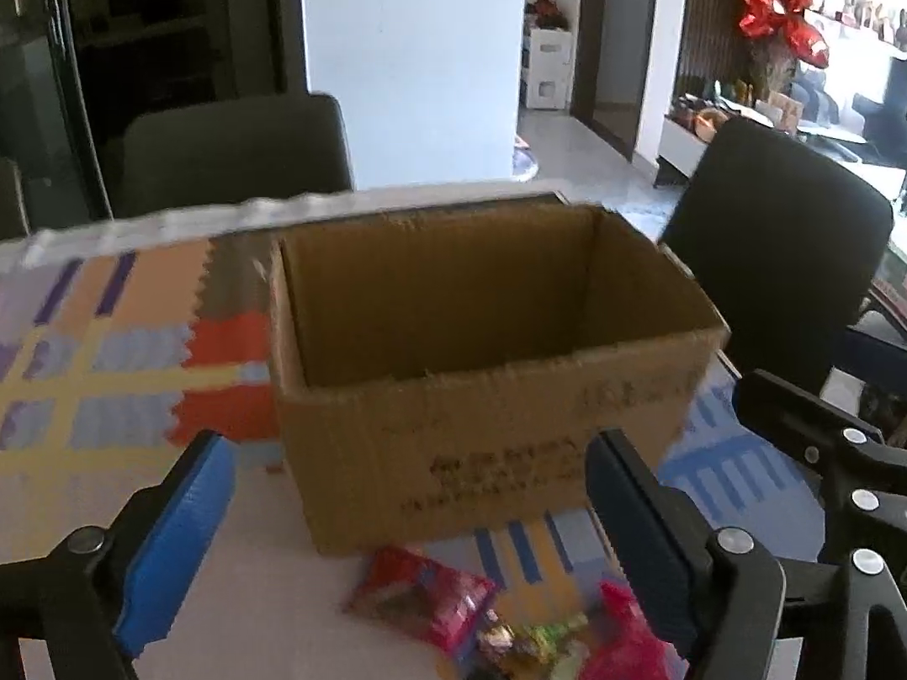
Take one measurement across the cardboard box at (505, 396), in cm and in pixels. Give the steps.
Actual span ≈ 19.8 cm
Opposite edges: (476, 210), (525, 516)
Span in pixels = √((525 − 476)² + (516 − 210)²) = 310 px
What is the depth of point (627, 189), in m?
2.442
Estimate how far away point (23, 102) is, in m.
1.244
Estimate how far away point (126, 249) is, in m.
0.591
